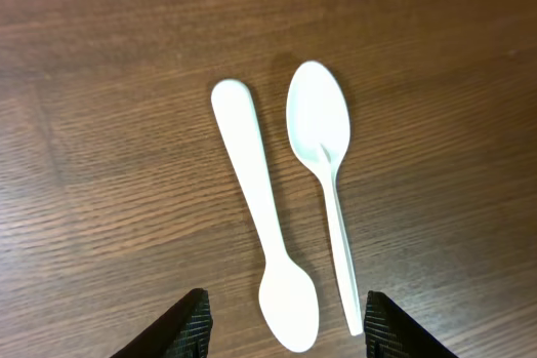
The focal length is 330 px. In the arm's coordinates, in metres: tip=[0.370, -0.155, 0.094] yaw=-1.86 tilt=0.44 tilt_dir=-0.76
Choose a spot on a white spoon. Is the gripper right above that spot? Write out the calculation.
White spoon: pixel (286, 293)
Going straight down, the gripper lands at: (250, 234)
Error right in the image ~ 0.021 m
Error up in the image ~ -0.035 m
Image right, in the arm's axes = (cos(yaw), sin(yaw)) = (cos(-1.86), sin(-1.86)) = (-0.285, -0.958)
Image up, in the arm's axes = (-sin(yaw), cos(yaw)) = (0.958, -0.285)
Move = error right * image right + error up * image up = 0.021 * (-0.285, -0.958) + (-0.035) * (0.958, -0.285) = (-0.040, -0.010) m
New position = tip + move = (0.370, -0.155) + (-0.040, -0.010) = (0.330, -0.165) m
Length of the move = sqrt((-0.040)**2 + (-0.010)**2) = 0.041 m
Lined up (within 0.02 m)? 0.041 >= 0.02, so no
